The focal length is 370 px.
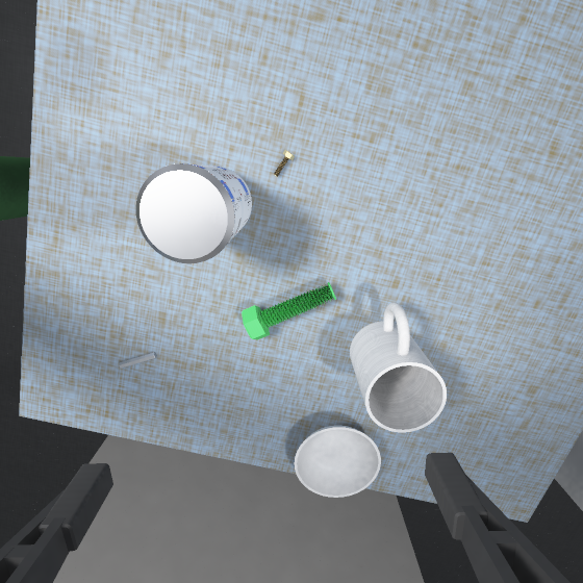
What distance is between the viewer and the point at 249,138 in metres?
0.34

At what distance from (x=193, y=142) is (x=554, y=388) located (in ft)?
1.55

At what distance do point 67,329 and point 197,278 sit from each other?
0.512 ft

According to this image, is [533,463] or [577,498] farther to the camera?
[577,498]

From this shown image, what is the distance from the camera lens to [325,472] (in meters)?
0.45

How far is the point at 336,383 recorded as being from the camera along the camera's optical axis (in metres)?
0.42

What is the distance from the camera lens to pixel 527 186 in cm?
35.7

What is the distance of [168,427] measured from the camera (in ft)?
1.45

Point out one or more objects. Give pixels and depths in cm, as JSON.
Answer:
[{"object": "bowl", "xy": [337, 461], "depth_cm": 45.1}, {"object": "bolt", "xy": [283, 311], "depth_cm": 37.1}, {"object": "can", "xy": [192, 210], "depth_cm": 24.4}, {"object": "mug", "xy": [401, 386], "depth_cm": 39.2}]

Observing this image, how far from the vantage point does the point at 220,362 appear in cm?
41.4

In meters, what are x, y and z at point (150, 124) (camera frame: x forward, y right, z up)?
(0.340, -0.129, 0.153)

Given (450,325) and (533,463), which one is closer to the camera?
(450,325)

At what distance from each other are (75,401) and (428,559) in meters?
1.74

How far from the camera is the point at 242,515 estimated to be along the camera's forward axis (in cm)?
72.1

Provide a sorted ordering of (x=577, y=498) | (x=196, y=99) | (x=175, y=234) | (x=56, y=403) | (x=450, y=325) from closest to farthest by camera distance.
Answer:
(x=175, y=234) < (x=196, y=99) < (x=450, y=325) < (x=56, y=403) < (x=577, y=498)

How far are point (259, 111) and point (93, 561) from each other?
69.3 cm

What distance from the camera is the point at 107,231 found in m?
0.37

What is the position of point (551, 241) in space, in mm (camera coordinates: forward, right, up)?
(373, 261, 51)
